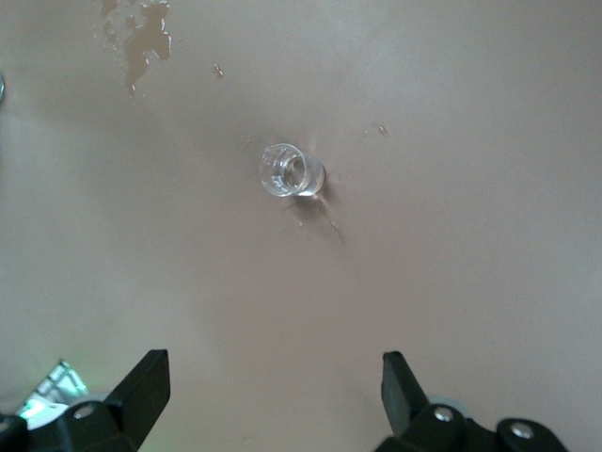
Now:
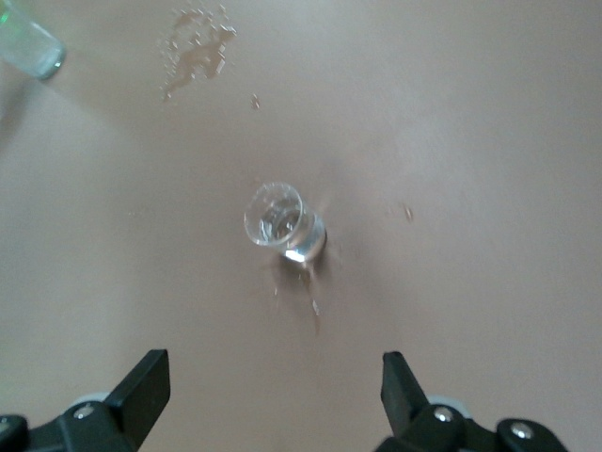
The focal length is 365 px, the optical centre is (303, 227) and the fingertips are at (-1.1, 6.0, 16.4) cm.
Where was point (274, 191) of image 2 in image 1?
[275, 150]
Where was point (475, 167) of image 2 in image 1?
[423, 75]
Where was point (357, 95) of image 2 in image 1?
[307, 38]
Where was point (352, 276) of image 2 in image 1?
[355, 192]
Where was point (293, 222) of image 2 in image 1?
[297, 168]
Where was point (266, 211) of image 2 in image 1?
[275, 169]
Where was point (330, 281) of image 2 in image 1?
[339, 201]
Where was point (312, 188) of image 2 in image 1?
[299, 134]
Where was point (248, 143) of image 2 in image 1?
[228, 111]
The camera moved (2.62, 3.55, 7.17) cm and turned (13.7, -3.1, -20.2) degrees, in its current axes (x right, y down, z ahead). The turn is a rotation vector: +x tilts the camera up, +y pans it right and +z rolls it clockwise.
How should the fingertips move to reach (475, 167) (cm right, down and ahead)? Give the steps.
In image 1: (423, 75)
Lens distortion: small
With the camera's turn undone = (423, 75) rotated by (-13.7, 3.1, 20.2) degrees = (467, 217)
Parallax in y = 217 - 167 = 50 px
Pixels from centre = 217 - 227 = -10 px
Depth = (focal length * move down - pixels from centre * move ahead) / parallax = (365 * 3.55 - (-10) * 7.17) / 50 = (1295.75 - (-71.7)) / 50 = 1367.45 / 50 = 27.3 cm
Right of the camera = (x - centre x) * depth / focal length = (475 - 303) * 27.3 / 365 = 12.9 cm
Down from the camera = (y - centre y) * depth / focal length = (167 - 227) * 27.3 / 365 = -4.5 cm
Offset = (right, down, depth) - fingertips = (12.9, -4.5, 27.3) - (-1.1, 6.0, 16.4) = (14.0, -10.5, 10.9) cm
Would closing now pinch that exact spot? no
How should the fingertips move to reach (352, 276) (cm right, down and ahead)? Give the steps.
In image 1: (355, 192)
Lens distortion: small
With the camera's turn undone = (355, 192) rotated by (-13.7, 3.1, 20.2) degrees = (369, 302)
Parallax in y = 302 - 276 = 26 px
Pixels from centre = 302 - 227 = 75 px
Depth = (focal length * move down - pixels from centre * move ahead) / parallax = (365 * 3.55 - 75 * 7.17) / 26 = (1295.75 - 537.75) / 26 = 758 / 26 = 29.2 cm
Right of the camera = (x - centre x) * depth / focal length = (352 - 303) * 29.2 / 365 = 3.9 cm
Down from the camera = (y - centre y) * depth / focal length = (276 - 227) * 29.2 / 365 = 3.9 cm
Offset = (right, down, depth) - fingertips = (3.9, 3.9, 29.2) - (-1.1, 6.0, 16.4) = (5.0, -2.1, 12.8) cm
Would closing now pinch that exact spot? no
